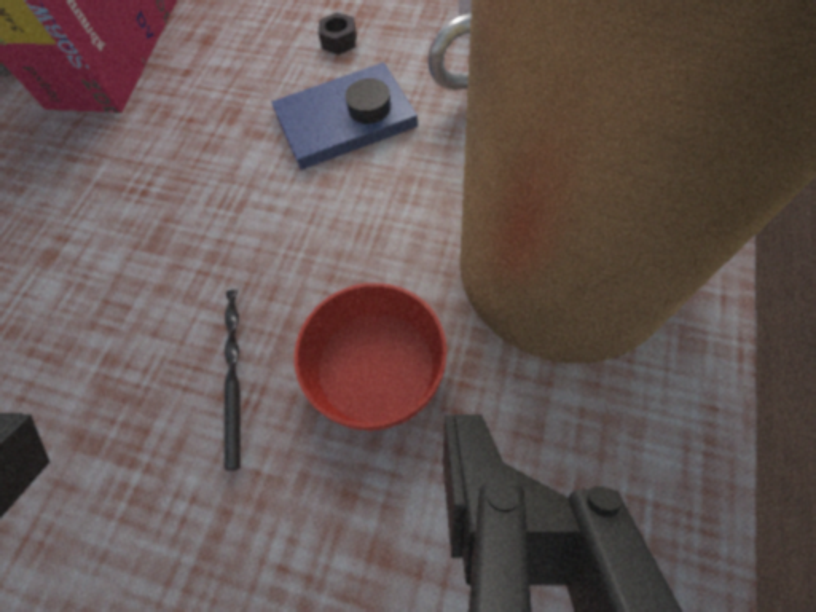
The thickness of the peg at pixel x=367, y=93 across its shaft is 3 centimeters.
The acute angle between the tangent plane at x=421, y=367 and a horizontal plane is 0 deg.
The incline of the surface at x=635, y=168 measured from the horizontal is 89 deg.
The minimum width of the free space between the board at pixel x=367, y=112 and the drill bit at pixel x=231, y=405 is 9 centimeters.
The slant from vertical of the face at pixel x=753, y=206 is 1 deg.
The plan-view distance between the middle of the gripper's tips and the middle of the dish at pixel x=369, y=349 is 7 centimeters.
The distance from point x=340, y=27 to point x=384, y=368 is 27 centimeters.
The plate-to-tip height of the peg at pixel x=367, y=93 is 1 centimeter.
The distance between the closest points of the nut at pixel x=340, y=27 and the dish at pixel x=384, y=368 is 21 centimeters.
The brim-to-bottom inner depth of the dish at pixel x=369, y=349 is 2 centimeters.
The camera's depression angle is 64 deg.
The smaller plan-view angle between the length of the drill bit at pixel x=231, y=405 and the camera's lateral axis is 81 deg.
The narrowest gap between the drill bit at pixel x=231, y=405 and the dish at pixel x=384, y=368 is 4 centimeters.
